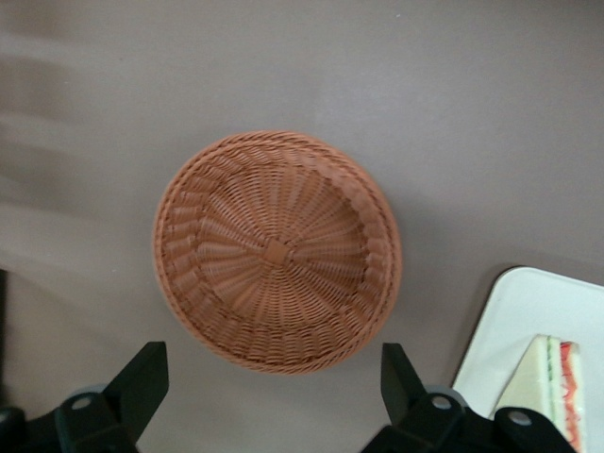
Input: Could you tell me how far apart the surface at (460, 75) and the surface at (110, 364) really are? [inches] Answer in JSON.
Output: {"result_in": 24.4}
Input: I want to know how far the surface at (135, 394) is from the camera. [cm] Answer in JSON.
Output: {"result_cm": 12.0}
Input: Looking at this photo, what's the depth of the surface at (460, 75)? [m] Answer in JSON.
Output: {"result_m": 0.397}
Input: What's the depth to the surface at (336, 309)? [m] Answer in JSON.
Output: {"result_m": 0.467}
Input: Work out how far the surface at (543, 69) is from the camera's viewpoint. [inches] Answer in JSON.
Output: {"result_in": 15.1}
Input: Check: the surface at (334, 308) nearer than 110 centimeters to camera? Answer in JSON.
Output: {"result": true}
